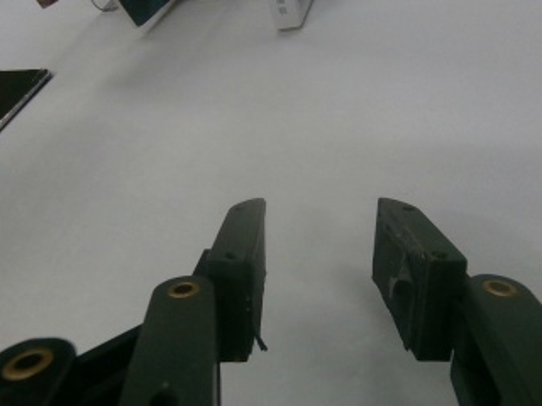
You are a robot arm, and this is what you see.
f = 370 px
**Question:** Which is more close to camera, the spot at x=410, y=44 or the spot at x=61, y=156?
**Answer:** the spot at x=410, y=44

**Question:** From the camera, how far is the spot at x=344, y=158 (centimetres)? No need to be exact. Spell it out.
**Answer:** sixteen centimetres

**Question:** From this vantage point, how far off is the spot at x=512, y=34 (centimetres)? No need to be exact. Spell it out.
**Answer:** sixteen centimetres

